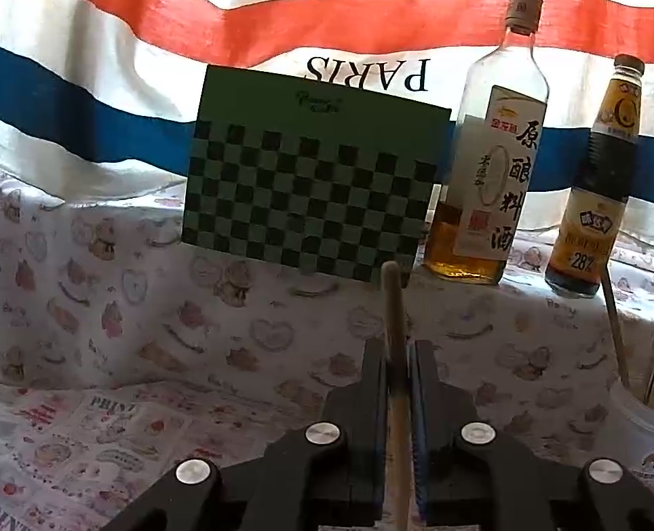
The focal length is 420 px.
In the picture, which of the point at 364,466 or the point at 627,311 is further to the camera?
the point at 627,311

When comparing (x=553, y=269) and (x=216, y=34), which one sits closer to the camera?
(x=216, y=34)

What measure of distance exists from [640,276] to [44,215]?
665mm

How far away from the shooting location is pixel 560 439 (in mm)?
352

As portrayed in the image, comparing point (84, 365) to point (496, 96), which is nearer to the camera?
point (496, 96)

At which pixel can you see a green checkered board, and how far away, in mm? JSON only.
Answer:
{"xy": [313, 184], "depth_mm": 278}

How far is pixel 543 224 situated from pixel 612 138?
0.113 m

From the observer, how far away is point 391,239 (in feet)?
0.940

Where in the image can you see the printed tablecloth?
(55, 470)

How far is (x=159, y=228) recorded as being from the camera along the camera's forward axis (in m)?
0.327

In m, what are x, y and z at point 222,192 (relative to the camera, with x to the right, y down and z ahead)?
(-0.075, -0.051, 0.286)

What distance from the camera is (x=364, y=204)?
0.917 feet

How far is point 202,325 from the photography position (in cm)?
33.7

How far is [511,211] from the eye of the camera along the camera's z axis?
12.38 inches

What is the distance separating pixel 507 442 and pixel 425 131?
0.752 ft

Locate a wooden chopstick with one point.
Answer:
(395, 308)

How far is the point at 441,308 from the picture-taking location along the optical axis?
0.319 meters

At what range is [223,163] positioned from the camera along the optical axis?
0.279m

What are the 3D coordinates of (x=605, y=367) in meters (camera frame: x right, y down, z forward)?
(0.262, 0.103, 0.327)

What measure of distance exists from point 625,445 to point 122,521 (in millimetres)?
351
